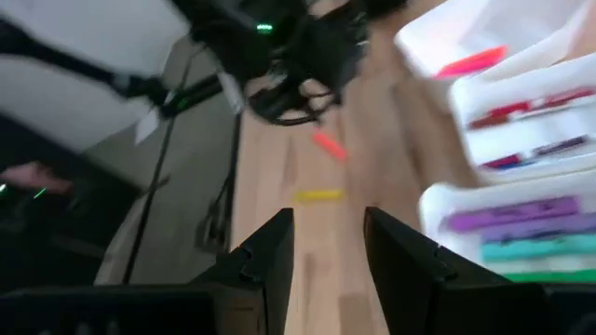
Query: How much farther forward along the tool axis is the purple marker near x=467, y=221 than the fingertips?
Result: About 7.7 inches.
Query: Determine if the end effector, advanced 20 inches along its pointing direction, would still be short of the orange marker near x=333, y=148.
Result: No.
Query: up or down in the cam view to aim at the purple marker near x=467, y=221
Result: Down.
Query: The purple marker near x=467, y=221 sideways from the fingers: how far?
Result: Right 6.7 inches.
Query: Does the end effector have to travel left to line up with the orange marker near x=333, y=148?
Result: No.
